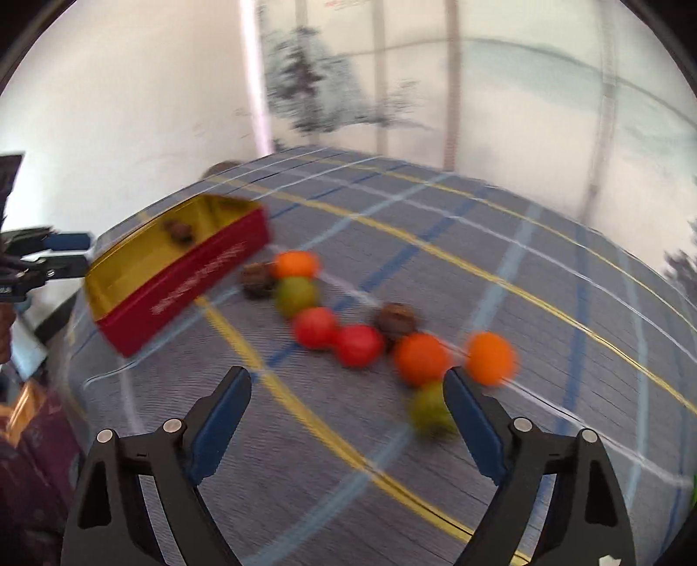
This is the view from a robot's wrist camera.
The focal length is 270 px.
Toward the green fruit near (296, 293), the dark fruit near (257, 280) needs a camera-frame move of 1.7 in right, 0.5 in down and 1.3 in back.
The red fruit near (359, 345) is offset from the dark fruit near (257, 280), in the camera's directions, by 3.5 in right, 1.8 in down and 2.4 in back.
